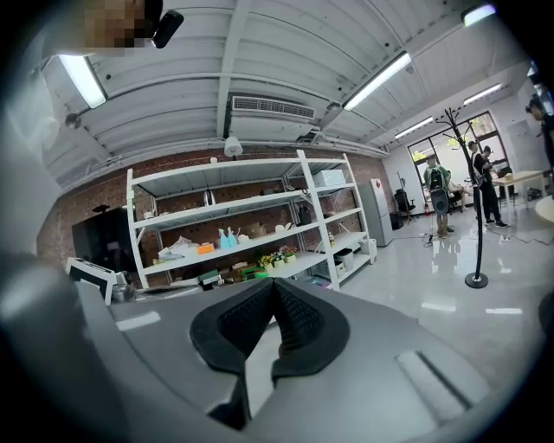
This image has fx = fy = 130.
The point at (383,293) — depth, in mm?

1155 millimetres.

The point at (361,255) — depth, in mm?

2030 millimetres.

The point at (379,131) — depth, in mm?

2595 millimetres.

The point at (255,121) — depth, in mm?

1537 millimetres.

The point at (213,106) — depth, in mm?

1362 millimetres.

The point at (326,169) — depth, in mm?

2166 millimetres.

